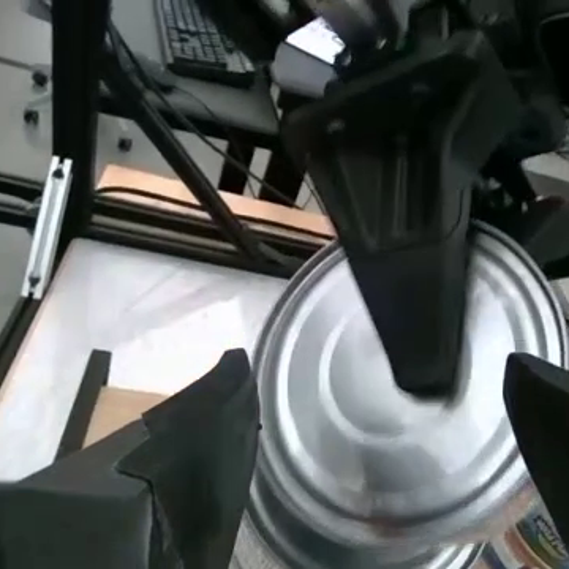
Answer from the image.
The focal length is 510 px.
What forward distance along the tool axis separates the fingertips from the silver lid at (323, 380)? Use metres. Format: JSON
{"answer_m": 0.029}
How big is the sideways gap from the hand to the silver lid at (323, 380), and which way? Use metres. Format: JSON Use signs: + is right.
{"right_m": -0.017}
